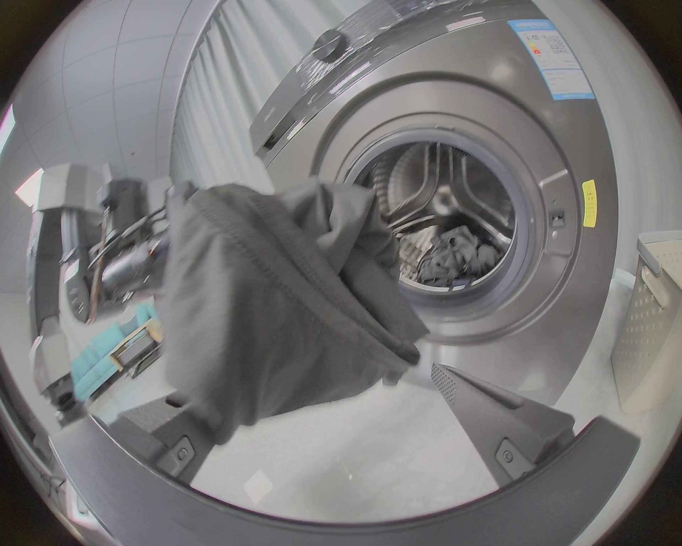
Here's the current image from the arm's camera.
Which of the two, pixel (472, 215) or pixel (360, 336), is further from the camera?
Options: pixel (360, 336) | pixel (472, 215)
pixel (472, 215)
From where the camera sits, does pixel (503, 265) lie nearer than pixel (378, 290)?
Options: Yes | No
No
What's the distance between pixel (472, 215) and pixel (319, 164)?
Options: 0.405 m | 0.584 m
0.405 m
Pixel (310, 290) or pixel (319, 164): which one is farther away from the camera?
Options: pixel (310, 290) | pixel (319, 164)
pixel (319, 164)
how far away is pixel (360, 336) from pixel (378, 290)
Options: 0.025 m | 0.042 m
0.042 m
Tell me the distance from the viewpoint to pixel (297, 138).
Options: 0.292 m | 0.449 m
0.292 m
